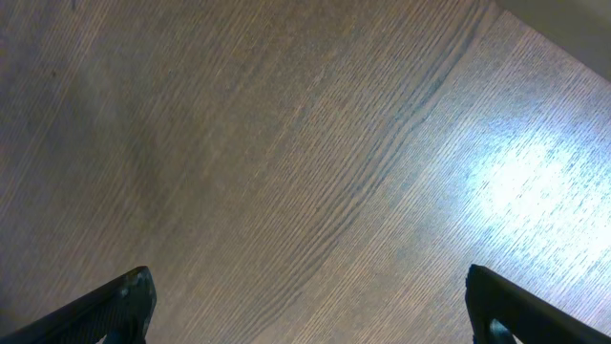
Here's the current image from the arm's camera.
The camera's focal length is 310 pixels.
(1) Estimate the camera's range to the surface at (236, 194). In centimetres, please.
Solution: 28 centimeters
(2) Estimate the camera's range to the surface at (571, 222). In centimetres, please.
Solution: 26 centimeters
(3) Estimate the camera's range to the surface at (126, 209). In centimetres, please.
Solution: 29 centimeters
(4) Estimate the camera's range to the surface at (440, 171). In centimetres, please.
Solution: 27 centimeters
